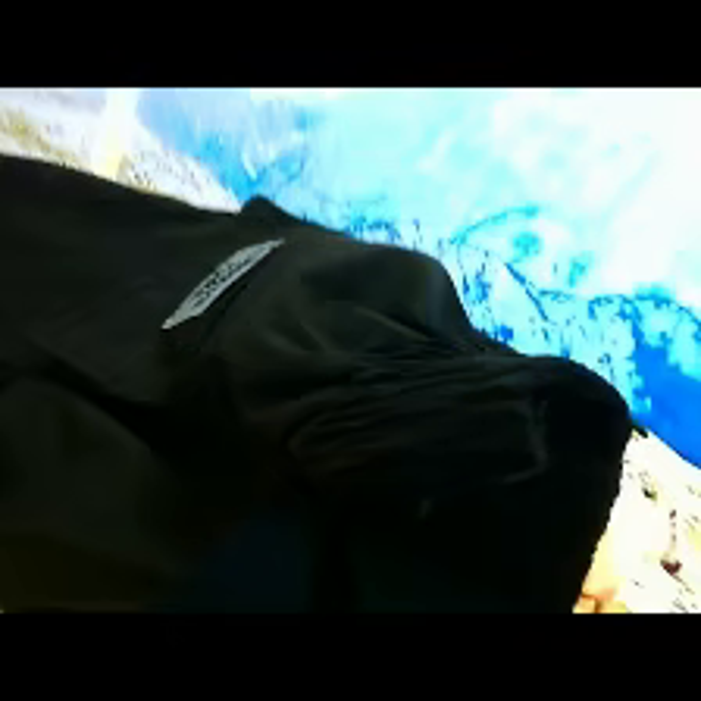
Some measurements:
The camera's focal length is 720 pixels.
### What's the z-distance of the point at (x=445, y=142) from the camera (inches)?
approx. 14.1in

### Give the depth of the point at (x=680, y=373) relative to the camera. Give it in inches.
approx. 11.9in

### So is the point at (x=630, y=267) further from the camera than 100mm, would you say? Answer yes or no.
yes

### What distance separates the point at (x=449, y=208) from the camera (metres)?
approx. 0.357m

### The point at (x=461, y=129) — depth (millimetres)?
approx. 356mm

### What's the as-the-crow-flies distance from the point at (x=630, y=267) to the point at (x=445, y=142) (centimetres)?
approx. 10.9cm

